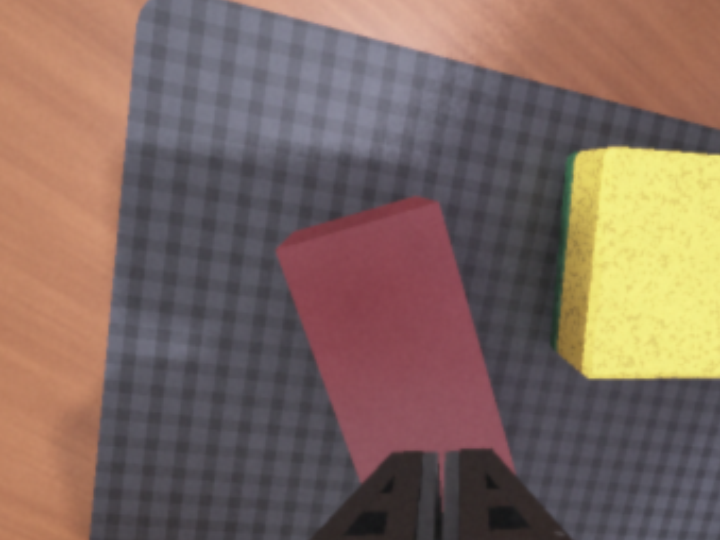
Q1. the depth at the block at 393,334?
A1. 13.5 centimetres

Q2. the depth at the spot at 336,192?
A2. 17.5 centimetres

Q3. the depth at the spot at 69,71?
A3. 17.2 centimetres

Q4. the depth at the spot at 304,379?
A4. 18.3 centimetres

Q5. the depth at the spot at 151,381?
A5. 18.2 centimetres

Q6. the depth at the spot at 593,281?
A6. 15.0 centimetres

